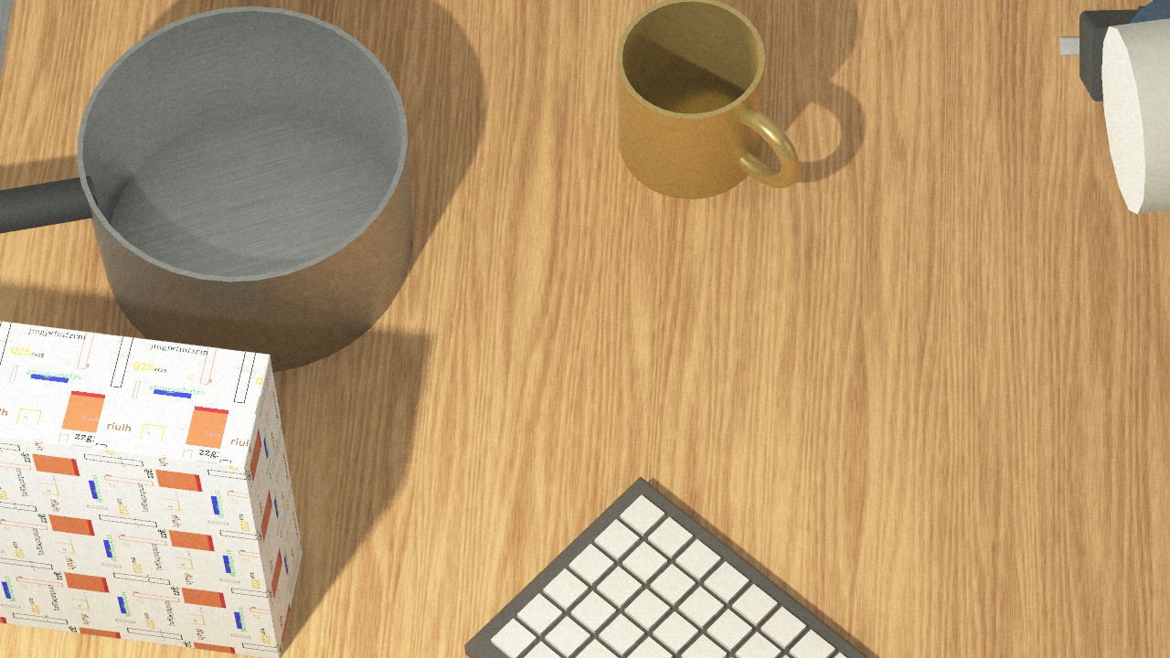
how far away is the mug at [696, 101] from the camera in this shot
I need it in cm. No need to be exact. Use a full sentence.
By my estimate, the mug at [696, 101] is 227 cm from the camera.
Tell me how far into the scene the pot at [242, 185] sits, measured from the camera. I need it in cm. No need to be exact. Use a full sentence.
The picture puts the pot at [242, 185] at a depth of 225 cm.
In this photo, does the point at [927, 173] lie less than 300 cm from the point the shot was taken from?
yes
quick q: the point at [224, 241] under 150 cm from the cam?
no
